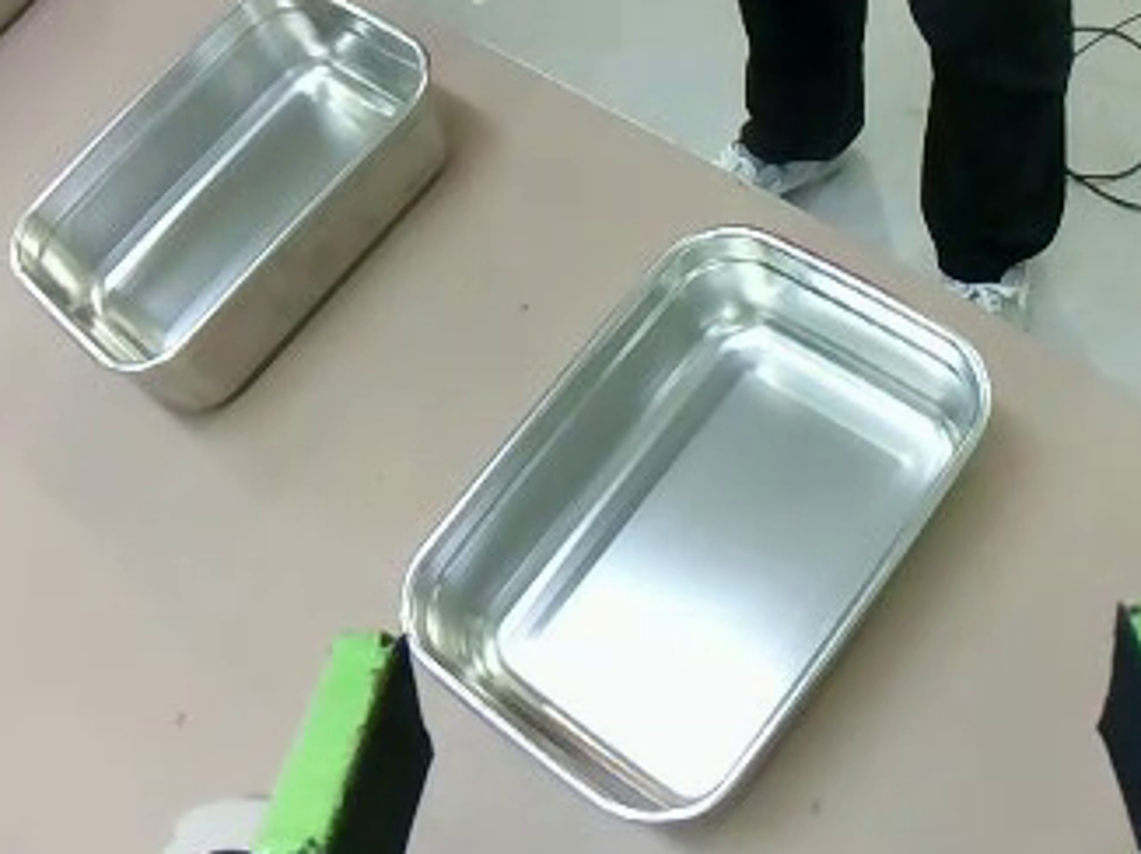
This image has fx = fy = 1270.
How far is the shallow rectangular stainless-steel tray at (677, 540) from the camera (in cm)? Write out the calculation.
Actual size ≈ 12.9 cm
Edges: (548, 392), (852, 629)
Size in the image = √((852 − 548)² + (629 − 392)²) = 385 px
Depth = focal length × actual size / size in the image = 1270 × 12.9 / 385 = 42.6 cm
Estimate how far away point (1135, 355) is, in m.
1.357
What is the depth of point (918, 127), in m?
1.569
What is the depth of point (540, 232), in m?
0.515
